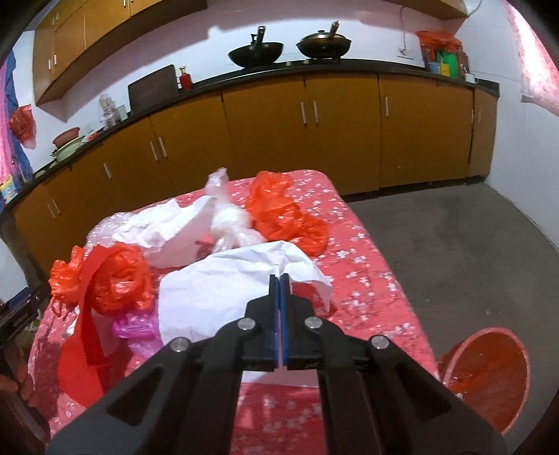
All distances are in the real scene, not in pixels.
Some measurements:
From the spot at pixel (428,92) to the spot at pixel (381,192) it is 28.1 inches.
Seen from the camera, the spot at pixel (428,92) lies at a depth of 30.8 inches.
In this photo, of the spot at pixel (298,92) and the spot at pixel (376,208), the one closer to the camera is the spot at pixel (298,92).
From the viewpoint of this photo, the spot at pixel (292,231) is 8.6 inches away.
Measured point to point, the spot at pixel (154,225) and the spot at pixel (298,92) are 35.6 inches apart.
